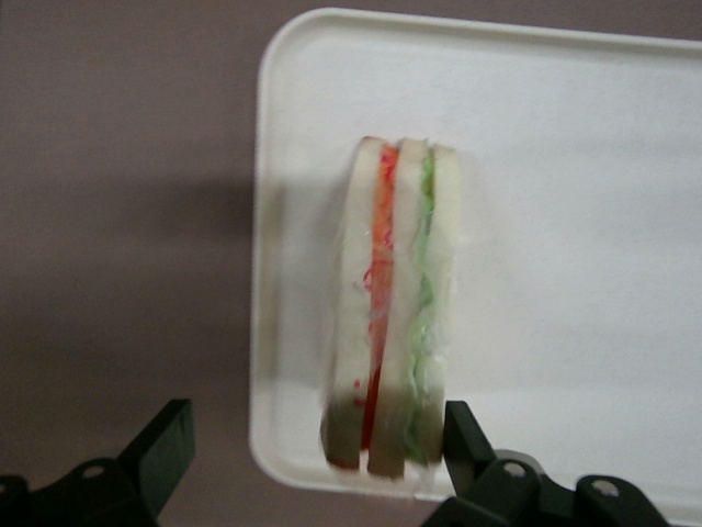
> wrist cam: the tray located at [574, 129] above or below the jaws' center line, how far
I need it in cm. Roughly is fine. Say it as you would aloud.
up eleven centimetres
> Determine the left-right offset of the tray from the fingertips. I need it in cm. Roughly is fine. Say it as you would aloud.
right twelve centimetres
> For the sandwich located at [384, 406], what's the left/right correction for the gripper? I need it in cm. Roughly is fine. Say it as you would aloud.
right two centimetres
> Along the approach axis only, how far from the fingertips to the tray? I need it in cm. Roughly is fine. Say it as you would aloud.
seven centimetres
